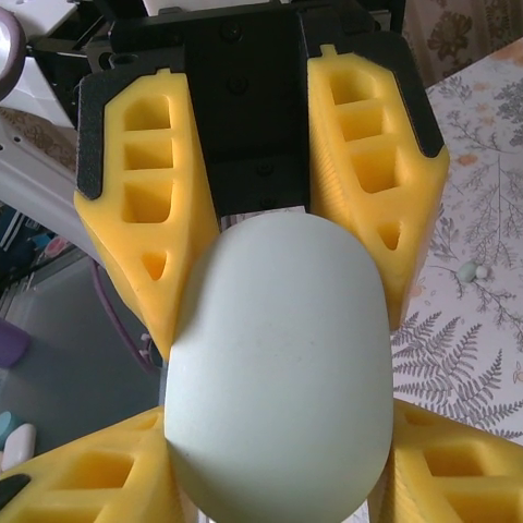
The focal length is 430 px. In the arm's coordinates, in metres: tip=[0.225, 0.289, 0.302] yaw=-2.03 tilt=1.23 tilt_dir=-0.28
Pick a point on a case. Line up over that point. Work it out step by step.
Case: pixel (281, 372)
Spot straight below the gripper: (279, 423)
Error right in the picture ≈ 0.013 m
Error up in the picture ≈ -0.004 m
Picture right, in the arm's axes = (cos(yaw), sin(yaw)) = (cos(-2.03), sin(-2.03)) = (-0.443, -0.896)
Picture up, in the arm's axes = (-sin(yaw), cos(yaw)) = (0.896, -0.443)
Move = error right × picture right + error up × picture up = 0.013 × (-0.443, -0.896) + (-0.004) × (0.896, -0.443) = (-0.009, -0.010) m
New position = tip + move = (0.225, 0.289) + (-0.009, -0.010) = (0.216, 0.279) m
Length of the move = √((-0.009)² + (-0.010)²) = 0.013 m
Lined up to begin with (within 0.02 m)? 0.013 < 0.02, so yes
